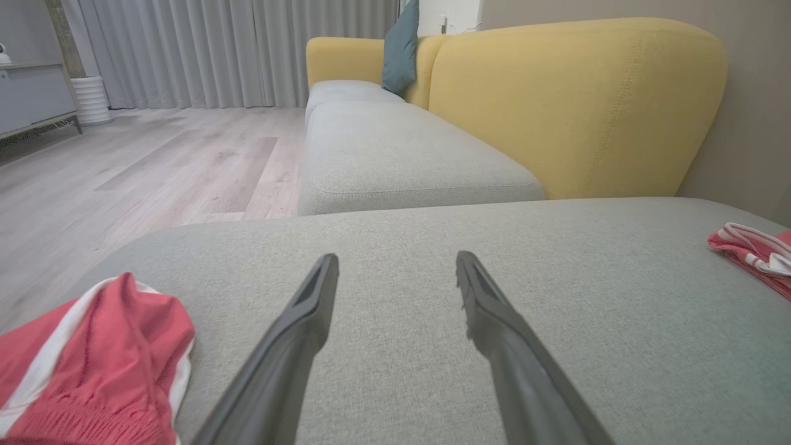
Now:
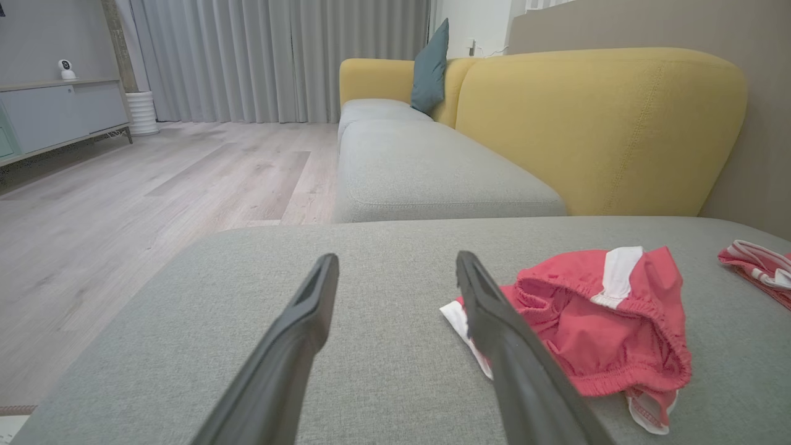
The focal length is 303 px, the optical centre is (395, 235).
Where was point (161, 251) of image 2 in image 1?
[111, 251]
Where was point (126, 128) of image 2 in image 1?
[74, 117]
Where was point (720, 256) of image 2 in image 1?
[711, 240]
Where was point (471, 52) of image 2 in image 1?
[443, 29]
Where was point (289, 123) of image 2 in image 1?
[255, 107]
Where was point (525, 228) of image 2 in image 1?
[503, 216]
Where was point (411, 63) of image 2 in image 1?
[381, 41]
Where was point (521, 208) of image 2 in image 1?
[497, 193]
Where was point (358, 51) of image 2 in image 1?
[325, 30]
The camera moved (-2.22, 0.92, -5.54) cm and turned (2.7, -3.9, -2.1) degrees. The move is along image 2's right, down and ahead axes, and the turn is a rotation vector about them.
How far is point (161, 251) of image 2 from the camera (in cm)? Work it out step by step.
Same point in image 1: (111, 251)
Lens distortion: too large to triangulate
Estimated depth ≈ 105.6 cm
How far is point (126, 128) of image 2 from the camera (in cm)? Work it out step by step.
Same point in image 1: (74, 117)
Lens distortion: too large to triangulate
Estimated depth ≈ 238.3 cm
